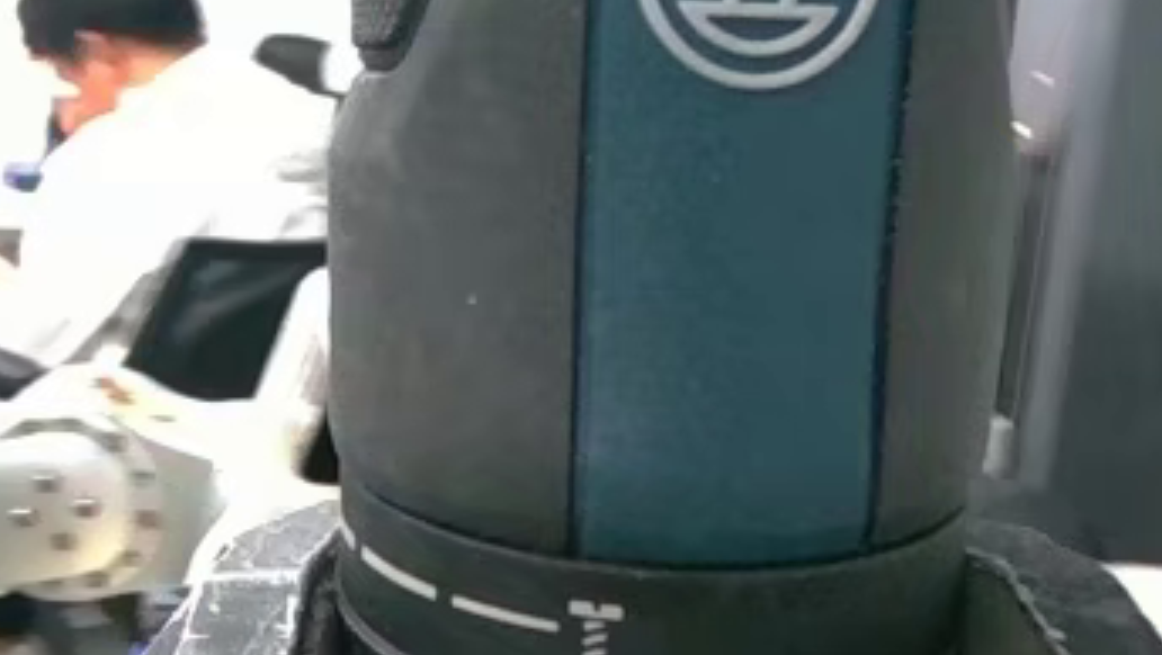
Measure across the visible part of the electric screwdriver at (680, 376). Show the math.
Physical span ≈ 3.6 cm
Endpoints: (335, 364), (990, 388)
Apparent span = √((990 - 335)² + (388 - 364)²) = 655 px
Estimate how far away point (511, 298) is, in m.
0.067
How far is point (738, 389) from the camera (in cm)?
6.7
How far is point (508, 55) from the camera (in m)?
0.065
